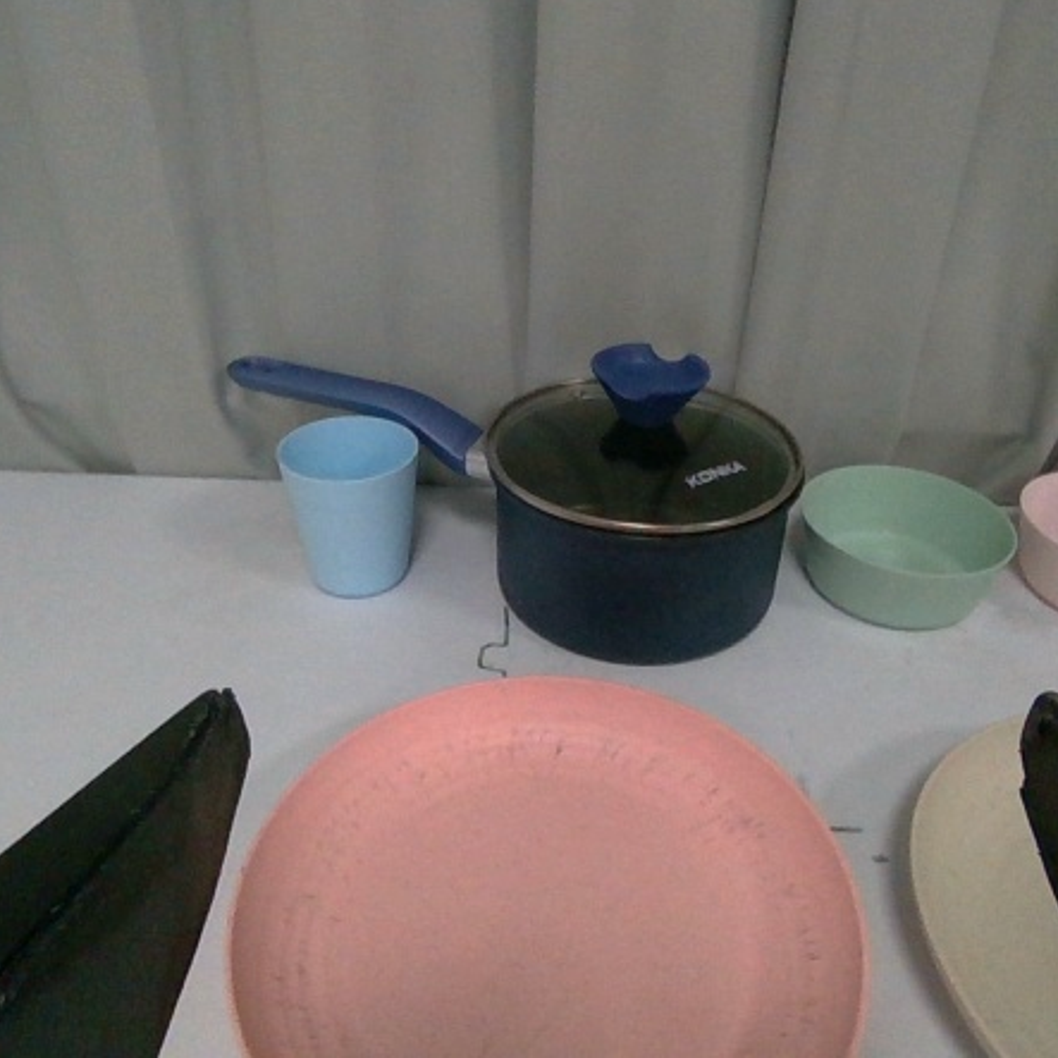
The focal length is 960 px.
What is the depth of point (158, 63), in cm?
48.5
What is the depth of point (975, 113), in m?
0.49
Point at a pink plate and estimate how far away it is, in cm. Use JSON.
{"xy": [548, 877], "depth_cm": 38.2}
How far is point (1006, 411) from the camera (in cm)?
60.1
